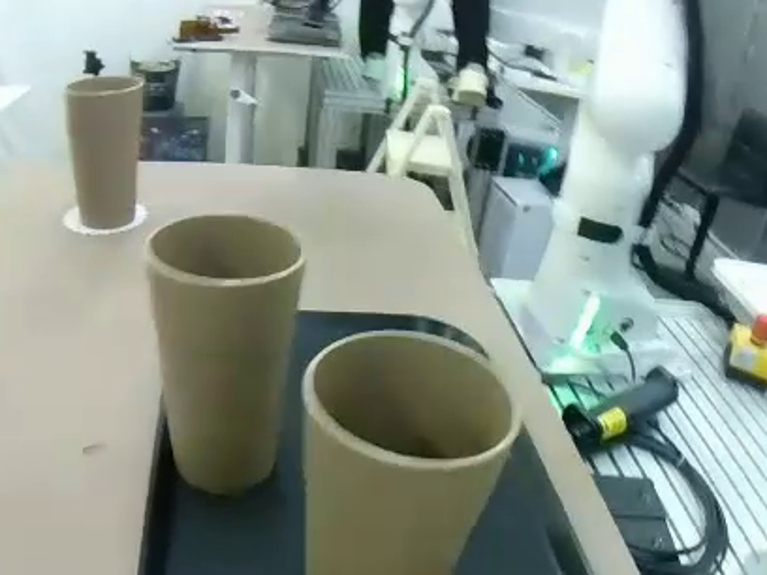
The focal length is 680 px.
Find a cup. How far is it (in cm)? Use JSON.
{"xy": [410, 418], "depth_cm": 30.6}
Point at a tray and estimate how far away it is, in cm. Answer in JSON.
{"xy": [222, 559], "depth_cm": 37.0}
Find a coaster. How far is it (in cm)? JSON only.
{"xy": [72, 220], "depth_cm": 71.3}
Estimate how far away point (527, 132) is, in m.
2.15
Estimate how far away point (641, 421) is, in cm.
74.3
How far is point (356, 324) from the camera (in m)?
0.59
